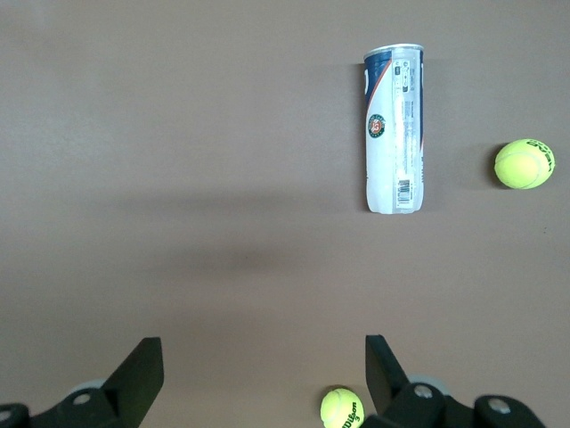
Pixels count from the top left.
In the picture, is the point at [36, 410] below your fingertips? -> yes
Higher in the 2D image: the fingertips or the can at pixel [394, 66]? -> the can at pixel [394, 66]
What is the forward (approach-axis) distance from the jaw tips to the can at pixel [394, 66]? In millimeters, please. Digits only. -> 280
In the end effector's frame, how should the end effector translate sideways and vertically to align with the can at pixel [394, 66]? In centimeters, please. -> right: 14.5, up: 21.1
